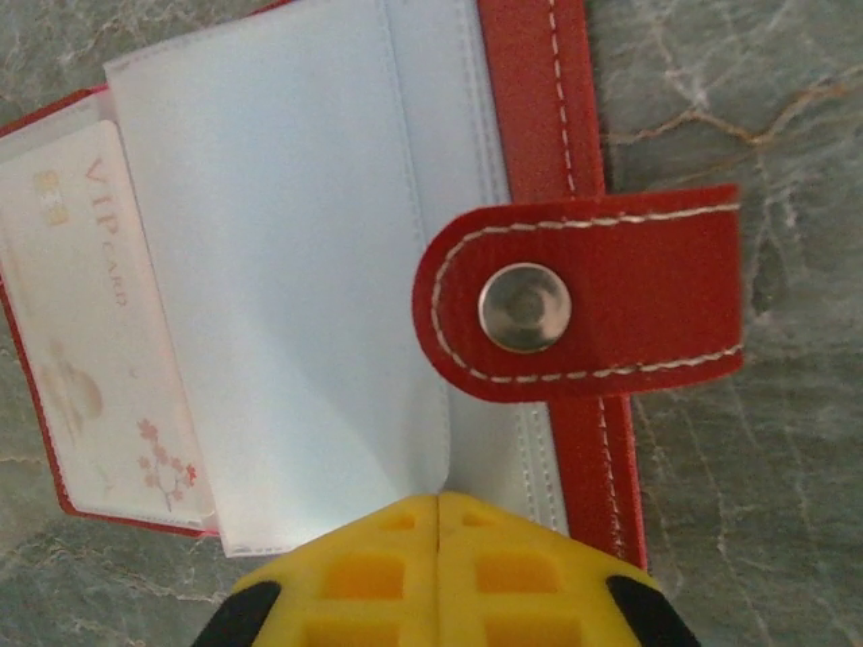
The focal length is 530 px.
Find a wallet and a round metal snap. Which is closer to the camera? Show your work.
Wallet: at (262, 232), depth ≈ 9.3 cm
Round metal snap: at (544, 309), depth ≈ 5.9 cm
Depths: 5.9 < 9.3
Closer to the camera: round metal snap
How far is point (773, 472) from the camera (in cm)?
7.5
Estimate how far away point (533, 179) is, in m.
0.076
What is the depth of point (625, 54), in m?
0.071
